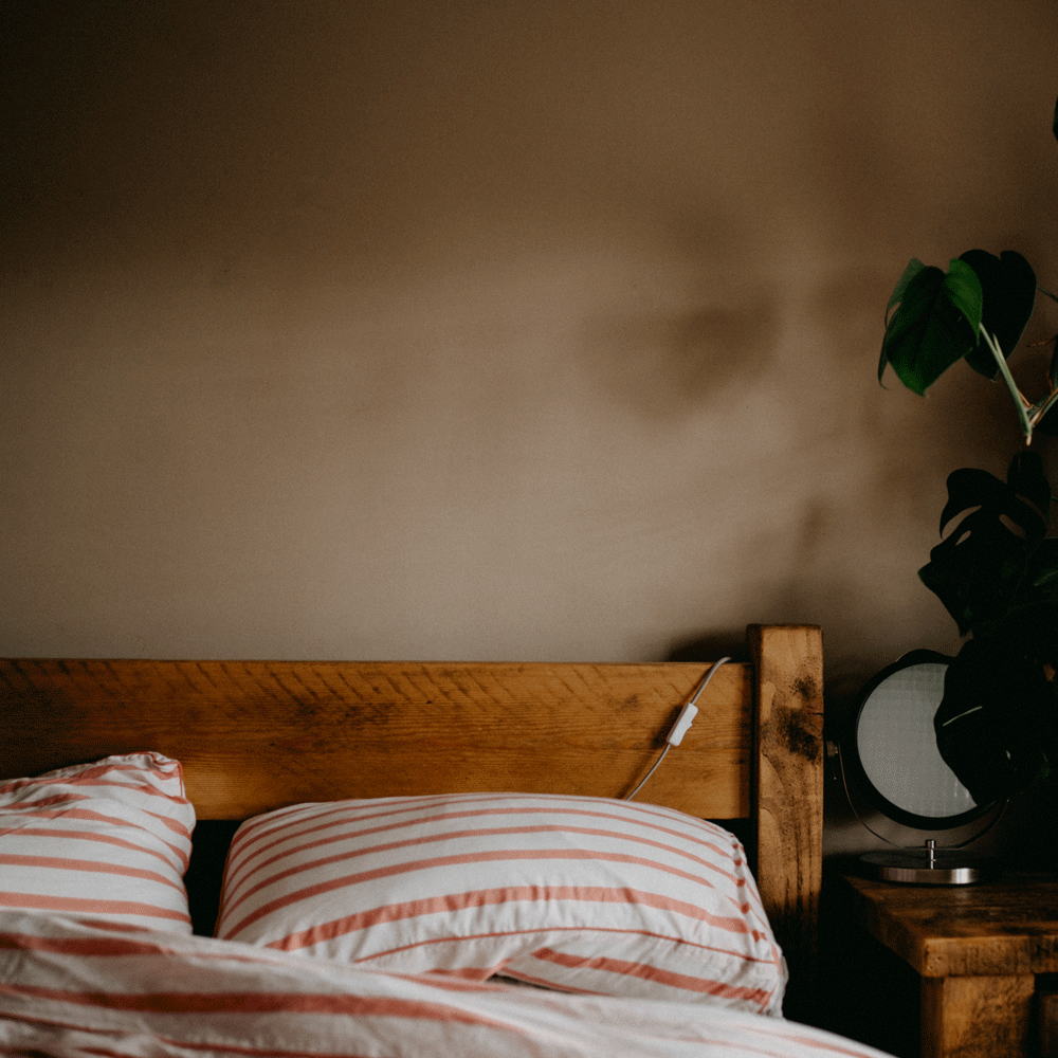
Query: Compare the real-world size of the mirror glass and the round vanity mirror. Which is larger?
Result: round vanity mirror
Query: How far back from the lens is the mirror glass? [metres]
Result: 1.34
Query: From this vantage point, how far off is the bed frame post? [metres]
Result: 1.32
